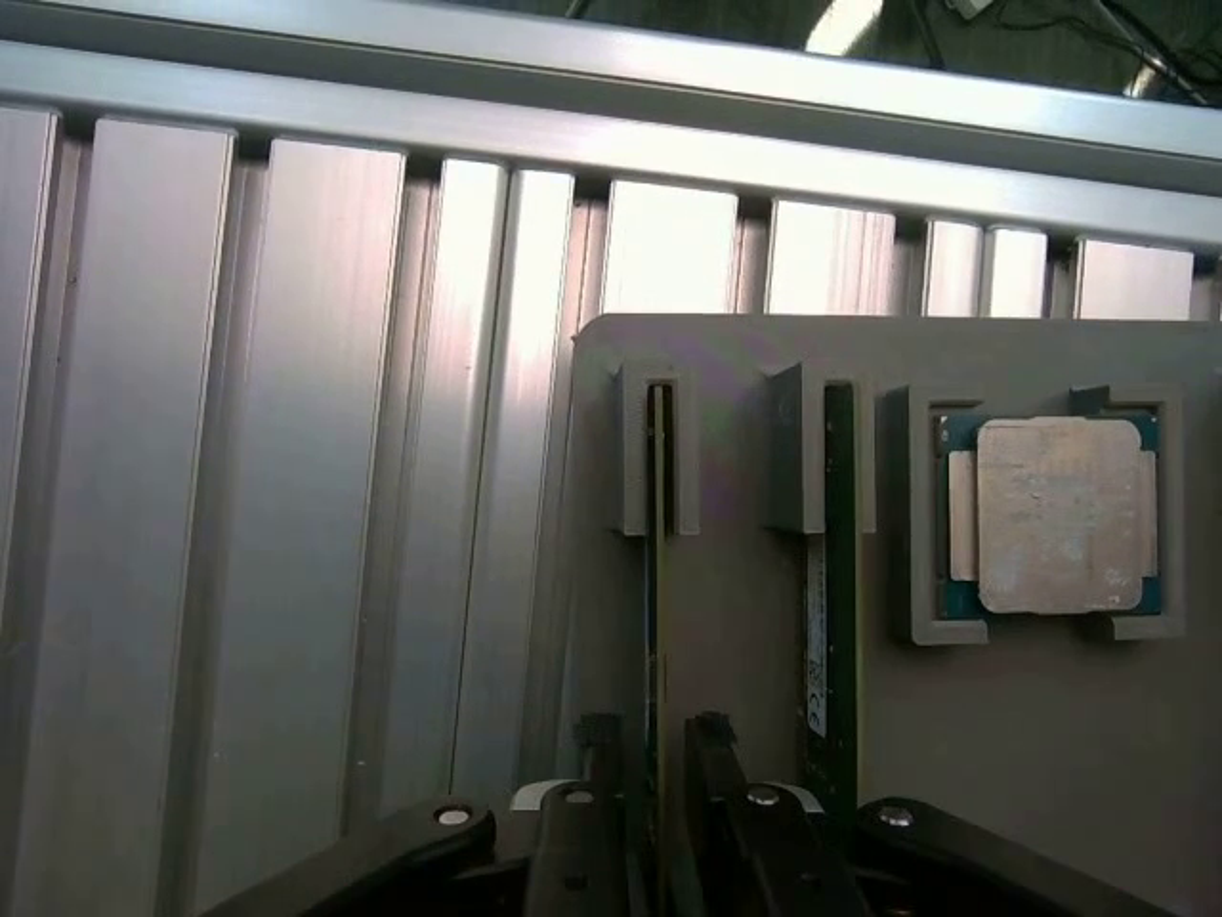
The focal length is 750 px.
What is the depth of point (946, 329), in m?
0.179
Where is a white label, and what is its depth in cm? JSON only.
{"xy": [816, 610], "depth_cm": 16.2}
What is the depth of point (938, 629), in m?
0.165
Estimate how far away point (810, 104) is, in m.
0.187
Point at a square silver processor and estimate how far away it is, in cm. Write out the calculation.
Pixel: (1054, 518)
Edge pixels: (1065, 417), (1065, 614)
Size in pixels = 614 - 417 = 197 px
Physical size ≈ 4.4 cm
Depth = focal length × physical size / size in pixels = 750 × 4.4 / 197 = 16.8 cm
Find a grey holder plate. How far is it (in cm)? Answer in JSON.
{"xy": [736, 383], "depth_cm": 17.5}
